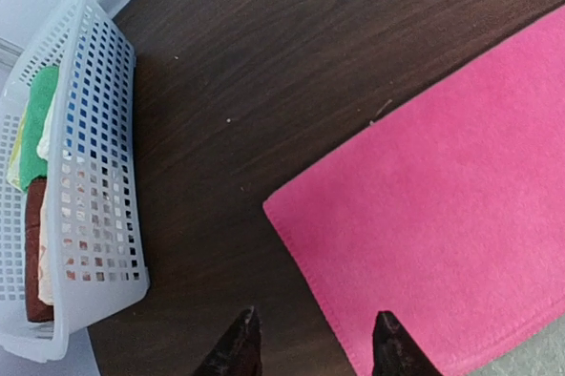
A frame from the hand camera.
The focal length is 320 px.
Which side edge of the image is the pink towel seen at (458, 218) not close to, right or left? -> left
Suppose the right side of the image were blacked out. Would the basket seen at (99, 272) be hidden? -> no
